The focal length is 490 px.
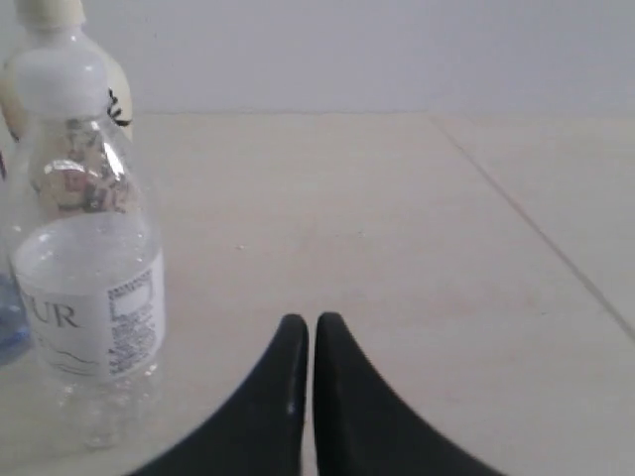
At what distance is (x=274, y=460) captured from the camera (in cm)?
6.1

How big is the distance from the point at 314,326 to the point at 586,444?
288mm

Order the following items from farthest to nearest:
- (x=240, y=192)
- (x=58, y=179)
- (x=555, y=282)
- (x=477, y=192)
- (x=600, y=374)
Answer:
(x=477, y=192), (x=240, y=192), (x=555, y=282), (x=600, y=374), (x=58, y=179)

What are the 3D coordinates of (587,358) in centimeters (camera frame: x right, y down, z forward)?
(20.3, 10.5, 36.9)

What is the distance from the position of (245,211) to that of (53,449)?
0.263m

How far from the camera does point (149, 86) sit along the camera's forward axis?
64.5 centimetres

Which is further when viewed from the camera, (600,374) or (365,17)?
(365,17)

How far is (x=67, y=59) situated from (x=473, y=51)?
2.083 feet

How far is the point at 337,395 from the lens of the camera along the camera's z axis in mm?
82

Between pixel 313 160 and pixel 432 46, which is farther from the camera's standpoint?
pixel 432 46

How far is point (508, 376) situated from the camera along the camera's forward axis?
0.348 m

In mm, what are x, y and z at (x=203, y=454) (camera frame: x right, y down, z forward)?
(-14, 30, 63)

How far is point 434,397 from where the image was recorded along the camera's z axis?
32.7 cm

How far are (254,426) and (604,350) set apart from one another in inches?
15.32

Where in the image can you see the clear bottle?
(84, 248)

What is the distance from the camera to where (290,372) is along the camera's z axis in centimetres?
8.8

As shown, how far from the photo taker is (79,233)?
21.4 centimetres

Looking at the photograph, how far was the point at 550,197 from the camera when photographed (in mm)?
572

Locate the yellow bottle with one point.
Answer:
(118,83)
